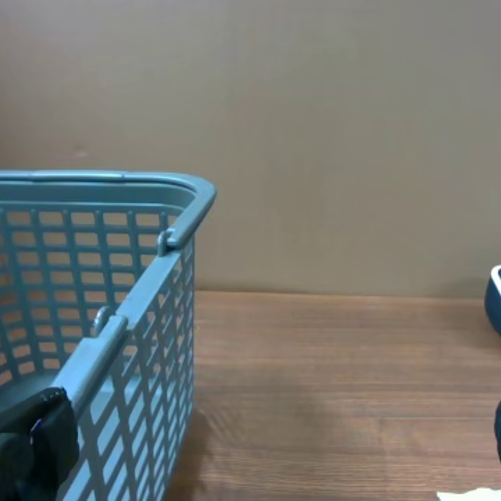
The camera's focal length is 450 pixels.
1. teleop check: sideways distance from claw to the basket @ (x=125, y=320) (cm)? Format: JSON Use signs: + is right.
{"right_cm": -8.1}
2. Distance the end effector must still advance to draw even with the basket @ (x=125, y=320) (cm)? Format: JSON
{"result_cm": 11.2}
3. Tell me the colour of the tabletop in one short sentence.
The tabletop is brown.
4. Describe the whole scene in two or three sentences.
A plastic basket with lattice sides and a handle folded along its rim stands on the left of a wood-grain surface, in front of a plain beige wall. Part of a black gripper shows at the lower left. At the right edge, a dark blue object with a white rim, another dark object and a bit of something white are only partly in view.
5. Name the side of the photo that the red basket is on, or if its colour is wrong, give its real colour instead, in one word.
Blue
